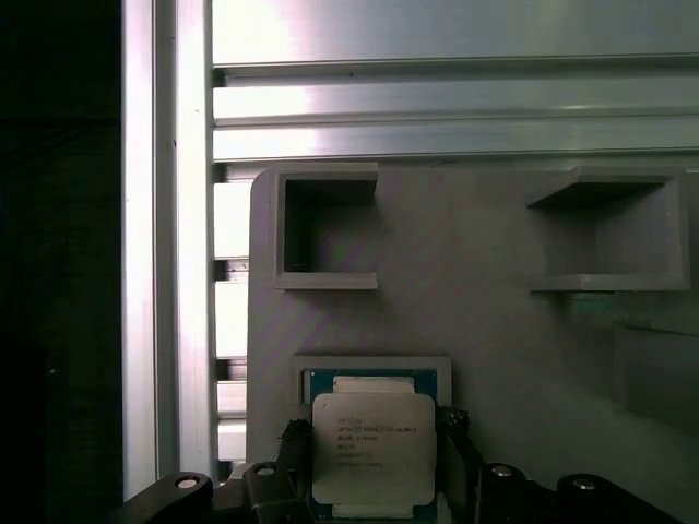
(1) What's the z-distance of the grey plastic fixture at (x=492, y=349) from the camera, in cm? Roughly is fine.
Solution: 17 cm
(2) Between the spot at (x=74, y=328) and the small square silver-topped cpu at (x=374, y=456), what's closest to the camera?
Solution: The small square silver-topped cpu at (x=374, y=456)
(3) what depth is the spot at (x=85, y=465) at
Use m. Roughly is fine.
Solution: 1.00 m
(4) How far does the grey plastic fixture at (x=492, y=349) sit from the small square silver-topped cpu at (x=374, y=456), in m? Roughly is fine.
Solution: 0.06 m
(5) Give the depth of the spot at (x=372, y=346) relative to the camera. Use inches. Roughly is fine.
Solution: 7 in
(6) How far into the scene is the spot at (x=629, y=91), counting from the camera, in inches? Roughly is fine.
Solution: 7 in
